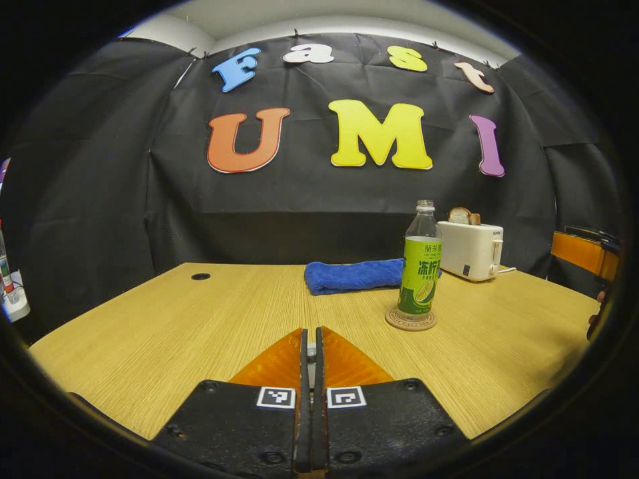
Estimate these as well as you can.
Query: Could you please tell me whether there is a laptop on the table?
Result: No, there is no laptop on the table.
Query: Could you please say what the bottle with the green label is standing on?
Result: The bottle with the green label is standing on a round coaster.
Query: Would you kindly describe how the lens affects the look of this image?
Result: Fisheye distortion with dark, rounded edges.
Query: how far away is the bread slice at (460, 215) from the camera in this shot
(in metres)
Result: I'd estimate 0.506 metres.
